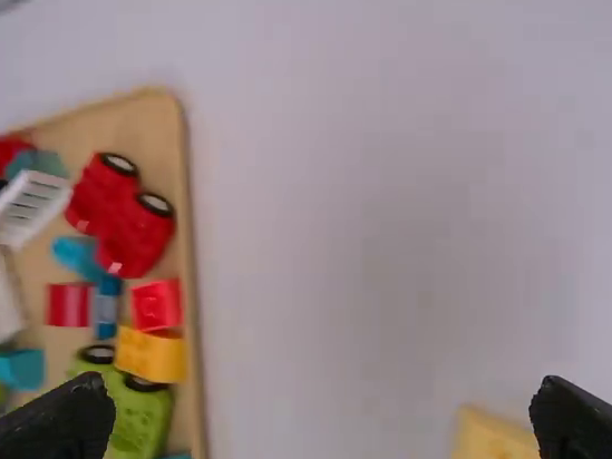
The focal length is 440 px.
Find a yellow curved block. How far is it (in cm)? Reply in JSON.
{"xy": [154, 357], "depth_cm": 29.7}
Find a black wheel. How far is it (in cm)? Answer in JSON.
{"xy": [134, 382], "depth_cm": 31.1}
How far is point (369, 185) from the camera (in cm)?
25.5
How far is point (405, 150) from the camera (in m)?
0.246
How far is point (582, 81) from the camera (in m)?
0.209
